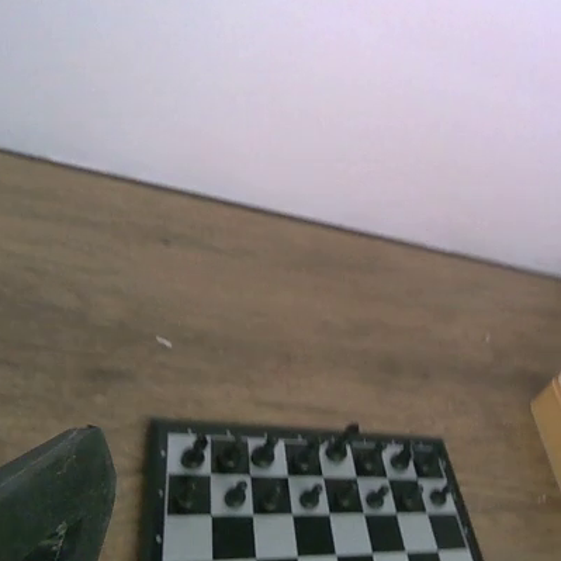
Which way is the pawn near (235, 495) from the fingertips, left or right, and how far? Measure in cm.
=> left: 9.7cm
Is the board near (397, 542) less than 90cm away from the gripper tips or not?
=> yes
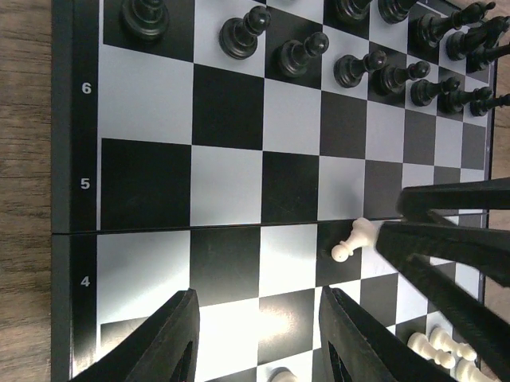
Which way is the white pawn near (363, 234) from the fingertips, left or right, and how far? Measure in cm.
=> right: 5.2cm
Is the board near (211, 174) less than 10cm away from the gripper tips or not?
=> yes
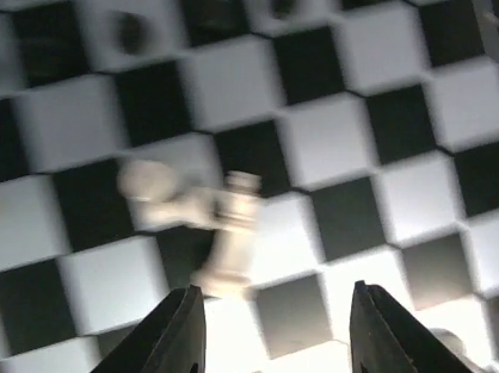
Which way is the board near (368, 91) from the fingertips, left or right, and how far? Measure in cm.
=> right: 3.7cm
